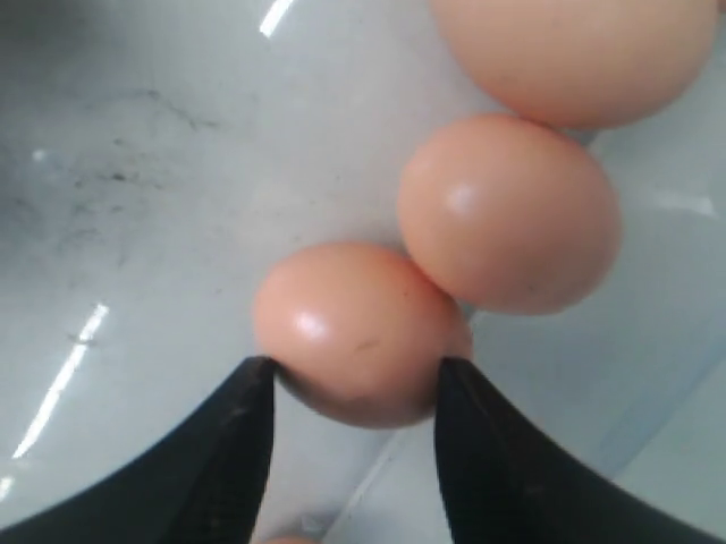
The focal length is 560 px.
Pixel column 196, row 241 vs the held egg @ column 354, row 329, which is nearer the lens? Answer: the held egg @ column 354, row 329
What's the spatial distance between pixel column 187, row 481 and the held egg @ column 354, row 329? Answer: 4.8 cm
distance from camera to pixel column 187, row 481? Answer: 7.2 cm
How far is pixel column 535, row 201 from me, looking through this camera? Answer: 10.6 cm
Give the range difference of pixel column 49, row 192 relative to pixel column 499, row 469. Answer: 4.7 cm
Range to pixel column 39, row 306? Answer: 13.8 cm
